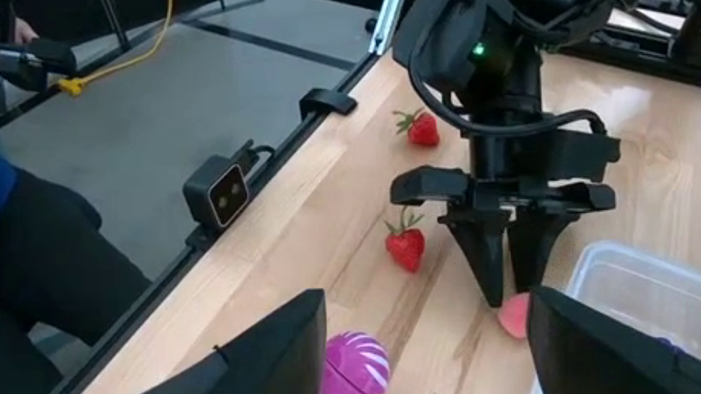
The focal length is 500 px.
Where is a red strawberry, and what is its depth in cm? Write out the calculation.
Pixel: (404, 238)
Edge pixels: (385, 241), (423, 239)
Apparent span = √((423 − 385)² + (241 − 239)²) = 38 px
True span ≈ 3.1 cm
Distance from the camera = focal length × true span / apparent span = 500 × 3.1 / 38 = 40.8 cm
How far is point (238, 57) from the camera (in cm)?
219.4
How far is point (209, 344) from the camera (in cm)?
36.0
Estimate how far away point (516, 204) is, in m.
0.368
